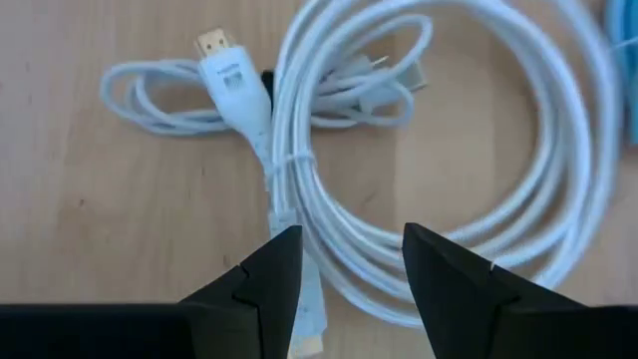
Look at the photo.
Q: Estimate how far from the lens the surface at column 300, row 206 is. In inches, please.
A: 4.7
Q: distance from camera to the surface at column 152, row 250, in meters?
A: 0.135
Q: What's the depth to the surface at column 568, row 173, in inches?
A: 5.5
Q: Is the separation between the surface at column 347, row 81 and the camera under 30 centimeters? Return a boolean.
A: true
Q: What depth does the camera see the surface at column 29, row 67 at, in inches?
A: 5.7
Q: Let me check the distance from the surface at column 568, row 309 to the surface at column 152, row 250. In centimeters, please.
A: 14.0
